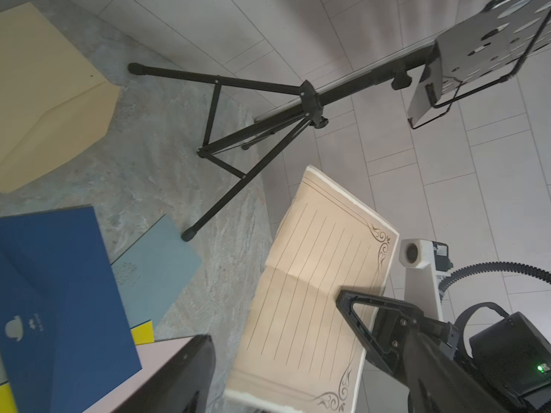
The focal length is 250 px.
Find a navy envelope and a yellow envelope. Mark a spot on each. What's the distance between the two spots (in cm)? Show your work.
Navy envelope: at (39, 257), depth ≈ 28.3 cm
Yellow envelope: at (39, 99), depth ≈ 31.1 cm
Difference in the image plane ≈ 18.2 cm
Depth difference = 31.1 - 28.3 = 2.8 cm
Distance = √(difference in the image plane² + depth difference²) = √(18.2² + 2.8²) = 18.4 cm
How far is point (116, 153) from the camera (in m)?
0.381
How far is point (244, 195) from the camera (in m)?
0.642
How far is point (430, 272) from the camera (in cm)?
29.2
